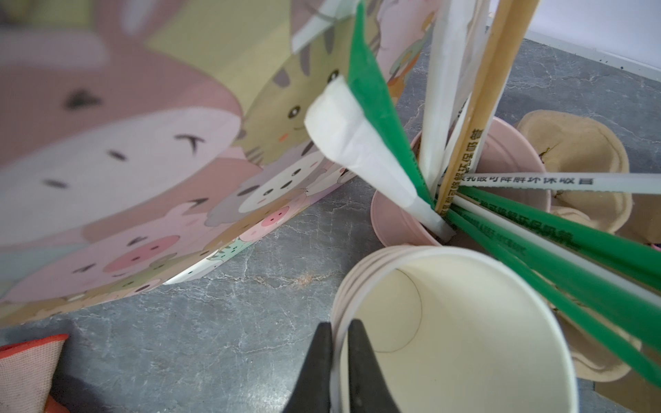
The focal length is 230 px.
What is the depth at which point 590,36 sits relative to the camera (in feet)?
1.042

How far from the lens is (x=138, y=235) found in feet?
0.251

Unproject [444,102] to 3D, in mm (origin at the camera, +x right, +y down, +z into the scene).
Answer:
(45, -39, 94)

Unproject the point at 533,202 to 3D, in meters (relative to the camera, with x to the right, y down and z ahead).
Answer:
(0.130, -0.001, 0.151)

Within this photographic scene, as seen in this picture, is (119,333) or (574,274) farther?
(119,333)

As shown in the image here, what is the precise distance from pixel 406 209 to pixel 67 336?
1.075ft

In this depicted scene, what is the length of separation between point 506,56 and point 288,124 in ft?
0.301

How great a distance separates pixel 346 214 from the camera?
25.7 centimetres

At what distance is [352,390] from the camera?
2.53 inches

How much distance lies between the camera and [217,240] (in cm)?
14.5

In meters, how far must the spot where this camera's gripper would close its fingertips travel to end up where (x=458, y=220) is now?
0.115

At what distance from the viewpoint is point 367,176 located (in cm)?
7.7

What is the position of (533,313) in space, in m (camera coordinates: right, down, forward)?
(0.077, 0.040, 0.089)

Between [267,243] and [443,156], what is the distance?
7.51 inches

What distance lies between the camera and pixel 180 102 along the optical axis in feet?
0.141

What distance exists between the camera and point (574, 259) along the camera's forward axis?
8.6 cm

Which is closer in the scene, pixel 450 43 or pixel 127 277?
pixel 450 43

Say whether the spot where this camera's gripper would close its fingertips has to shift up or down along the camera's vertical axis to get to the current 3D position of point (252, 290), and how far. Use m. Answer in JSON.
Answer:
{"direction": "down", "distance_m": 0.034}

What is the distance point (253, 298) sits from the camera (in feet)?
0.782

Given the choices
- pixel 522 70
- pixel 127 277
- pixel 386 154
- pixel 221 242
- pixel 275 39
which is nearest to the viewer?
pixel 275 39

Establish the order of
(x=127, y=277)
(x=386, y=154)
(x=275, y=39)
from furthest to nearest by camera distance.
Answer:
(x=127, y=277), (x=386, y=154), (x=275, y=39)

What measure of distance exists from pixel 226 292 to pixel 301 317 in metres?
0.081

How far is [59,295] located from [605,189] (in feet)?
0.831

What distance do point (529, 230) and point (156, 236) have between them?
0.168 meters

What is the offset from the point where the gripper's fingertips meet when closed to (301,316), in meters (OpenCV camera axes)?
(-0.032, 0.057, 0.141)

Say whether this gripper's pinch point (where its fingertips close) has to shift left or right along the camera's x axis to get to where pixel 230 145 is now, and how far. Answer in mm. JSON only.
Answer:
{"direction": "left", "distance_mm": 27}

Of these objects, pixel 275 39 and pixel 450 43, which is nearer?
pixel 275 39
